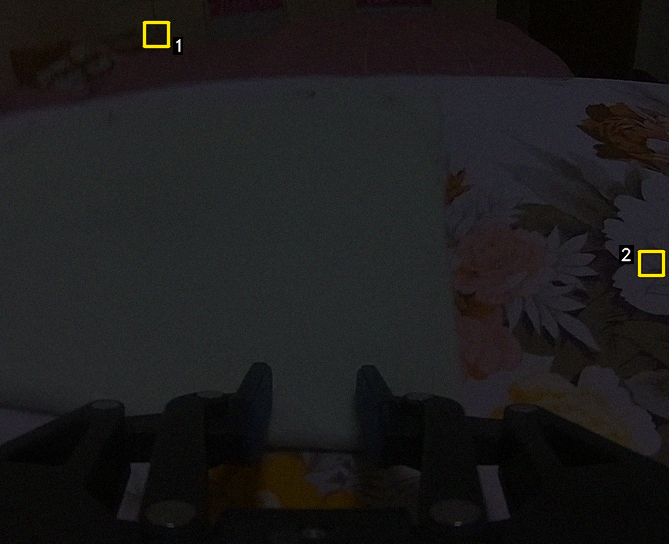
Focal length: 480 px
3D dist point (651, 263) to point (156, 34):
2.601 metres
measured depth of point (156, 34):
2.209 metres
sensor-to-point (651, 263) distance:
0.212 metres
